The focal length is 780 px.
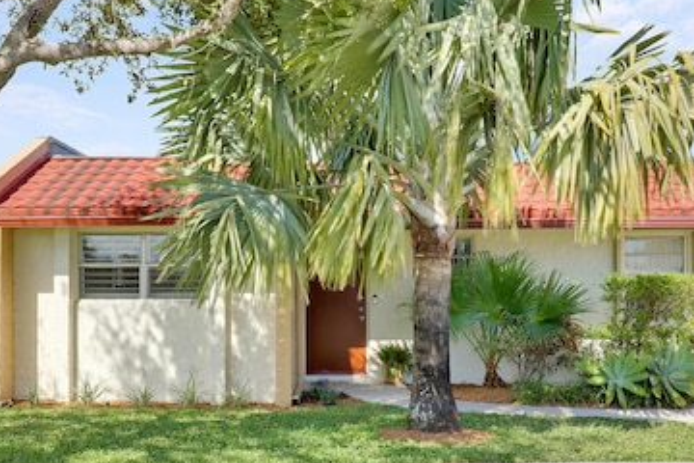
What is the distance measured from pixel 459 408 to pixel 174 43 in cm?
658

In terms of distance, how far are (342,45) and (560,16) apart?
90.0 inches

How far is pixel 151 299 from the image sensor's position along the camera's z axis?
38.4 feet

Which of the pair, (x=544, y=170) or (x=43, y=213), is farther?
(x=43, y=213)

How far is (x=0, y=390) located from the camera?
440 inches

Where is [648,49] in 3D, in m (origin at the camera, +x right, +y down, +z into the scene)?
(3.10, -1.87, 8.49)

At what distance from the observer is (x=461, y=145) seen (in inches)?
329

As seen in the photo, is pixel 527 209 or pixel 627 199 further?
pixel 527 209

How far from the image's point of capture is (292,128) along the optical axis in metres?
8.39

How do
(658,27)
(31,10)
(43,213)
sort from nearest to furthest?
1. (31,10)
2. (658,27)
3. (43,213)

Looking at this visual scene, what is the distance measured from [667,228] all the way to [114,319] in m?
9.21

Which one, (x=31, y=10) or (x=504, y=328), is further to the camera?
(x=504, y=328)

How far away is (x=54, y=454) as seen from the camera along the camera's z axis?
7549 mm

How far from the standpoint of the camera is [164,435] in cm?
865

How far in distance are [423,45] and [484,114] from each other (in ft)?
3.24

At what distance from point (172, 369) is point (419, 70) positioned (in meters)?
6.18

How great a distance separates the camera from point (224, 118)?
900 centimetres

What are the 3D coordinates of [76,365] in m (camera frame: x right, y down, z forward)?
(-4.11, 2.03, 11.56)

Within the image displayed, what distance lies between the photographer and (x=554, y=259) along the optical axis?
1375 cm

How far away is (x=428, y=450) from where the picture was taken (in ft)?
25.6

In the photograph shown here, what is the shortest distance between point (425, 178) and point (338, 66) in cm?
173

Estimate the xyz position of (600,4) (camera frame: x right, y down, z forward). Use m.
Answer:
(2.59, -2.31, 8.44)

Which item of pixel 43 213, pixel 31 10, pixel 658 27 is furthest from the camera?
pixel 43 213
